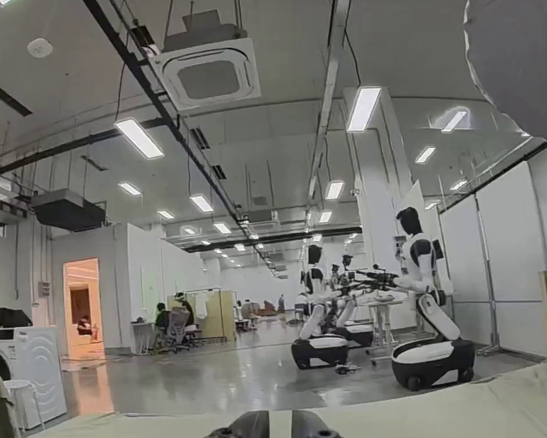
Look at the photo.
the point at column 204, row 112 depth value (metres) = 7.35
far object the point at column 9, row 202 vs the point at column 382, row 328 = point at column 9, row 202
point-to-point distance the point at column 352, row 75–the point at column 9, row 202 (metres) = 8.02
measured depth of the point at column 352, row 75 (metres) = 6.43
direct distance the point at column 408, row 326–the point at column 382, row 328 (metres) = 0.90
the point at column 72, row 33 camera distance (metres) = 4.23
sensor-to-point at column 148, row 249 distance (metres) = 8.24
